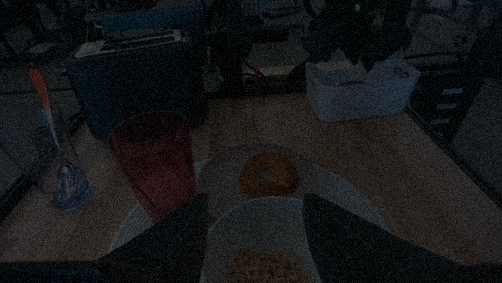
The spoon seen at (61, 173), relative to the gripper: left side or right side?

Left, that's it.

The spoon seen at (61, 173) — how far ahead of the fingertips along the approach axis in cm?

Close to 27.7 centimetres.

